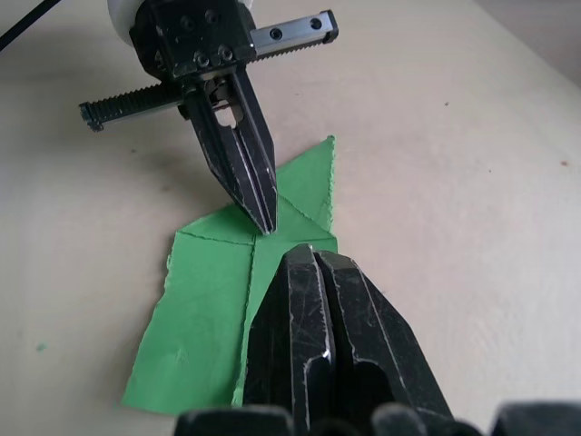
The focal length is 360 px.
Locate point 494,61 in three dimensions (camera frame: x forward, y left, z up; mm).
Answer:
(259, -149, 113)

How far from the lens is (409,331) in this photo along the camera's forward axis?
68mm

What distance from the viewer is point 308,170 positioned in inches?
7.67

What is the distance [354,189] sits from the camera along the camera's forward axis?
190 mm

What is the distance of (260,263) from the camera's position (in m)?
0.164

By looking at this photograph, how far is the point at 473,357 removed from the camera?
0.468 ft

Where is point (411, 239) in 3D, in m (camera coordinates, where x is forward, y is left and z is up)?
(0.174, -0.059, -0.012)

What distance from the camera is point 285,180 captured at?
190 mm

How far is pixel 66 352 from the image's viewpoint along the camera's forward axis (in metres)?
0.141

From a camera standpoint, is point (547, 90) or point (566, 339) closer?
point (566, 339)

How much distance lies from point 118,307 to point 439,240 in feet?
0.498

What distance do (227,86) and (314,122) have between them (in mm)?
67

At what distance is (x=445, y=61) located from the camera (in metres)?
0.257

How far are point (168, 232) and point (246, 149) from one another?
0.056 metres

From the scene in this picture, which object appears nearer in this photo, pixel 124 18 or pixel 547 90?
pixel 124 18

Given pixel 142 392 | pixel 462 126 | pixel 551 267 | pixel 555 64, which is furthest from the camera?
pixel 555 64

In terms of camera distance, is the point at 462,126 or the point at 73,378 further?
the point at 462,126

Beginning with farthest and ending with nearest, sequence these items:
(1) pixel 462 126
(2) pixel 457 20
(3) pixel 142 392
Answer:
(2) pixel 457 20 → (1) pixel 462 126 → (3) pixel 142 392

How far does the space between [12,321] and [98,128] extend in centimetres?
8.9

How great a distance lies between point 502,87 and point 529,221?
0.365 ft

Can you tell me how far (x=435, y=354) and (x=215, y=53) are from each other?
15.2cm

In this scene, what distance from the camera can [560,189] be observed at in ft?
0.629

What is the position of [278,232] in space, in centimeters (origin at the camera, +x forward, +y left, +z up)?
(17.3, 0.6, -0.8)
